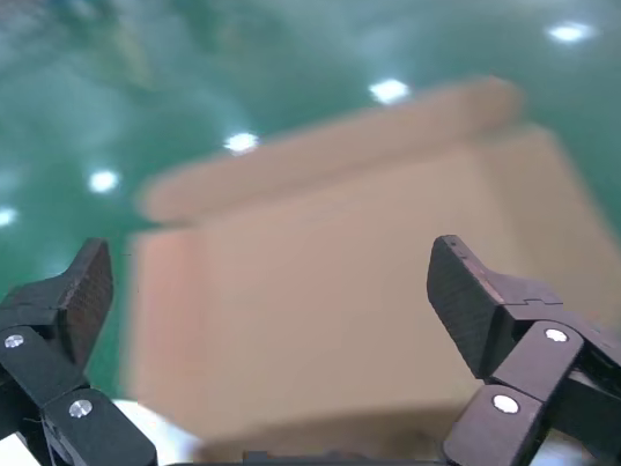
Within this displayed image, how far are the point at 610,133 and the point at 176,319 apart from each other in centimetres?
37.8

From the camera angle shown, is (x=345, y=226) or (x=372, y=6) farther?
(x=372, y=6)

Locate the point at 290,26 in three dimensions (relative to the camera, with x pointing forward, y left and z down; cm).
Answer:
(68.6, 2.8, -28.3)

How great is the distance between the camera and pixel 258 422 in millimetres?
334

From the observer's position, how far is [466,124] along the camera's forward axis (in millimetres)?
467

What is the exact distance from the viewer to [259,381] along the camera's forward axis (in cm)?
35.3

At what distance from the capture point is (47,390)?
0.264 ft

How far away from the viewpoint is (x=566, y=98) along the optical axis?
0.471m

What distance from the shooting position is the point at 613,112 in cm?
44.7

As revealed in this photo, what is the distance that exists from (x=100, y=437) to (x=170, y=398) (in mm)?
307

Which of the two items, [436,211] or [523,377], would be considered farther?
[436,211]

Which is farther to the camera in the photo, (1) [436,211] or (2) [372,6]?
(2) [372,6]

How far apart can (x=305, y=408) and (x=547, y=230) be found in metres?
0.212

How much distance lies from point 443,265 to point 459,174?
30.9 cm

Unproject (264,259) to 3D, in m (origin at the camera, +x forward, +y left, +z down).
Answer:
(0.424, 0.040, 0.022)

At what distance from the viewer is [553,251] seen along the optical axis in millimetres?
370

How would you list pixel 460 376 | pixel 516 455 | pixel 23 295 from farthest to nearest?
pixel 460 376 > pixel 23 295 > pixel 516 455

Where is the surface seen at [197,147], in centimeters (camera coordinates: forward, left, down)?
(56.1, 13.0, -9.7)

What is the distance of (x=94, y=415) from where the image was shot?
0.076 metres

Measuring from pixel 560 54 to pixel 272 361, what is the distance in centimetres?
40.1

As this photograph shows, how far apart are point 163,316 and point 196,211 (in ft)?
0.389

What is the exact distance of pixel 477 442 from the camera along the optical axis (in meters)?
0.077

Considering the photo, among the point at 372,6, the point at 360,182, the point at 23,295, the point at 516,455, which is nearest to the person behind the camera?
the point at 516,455
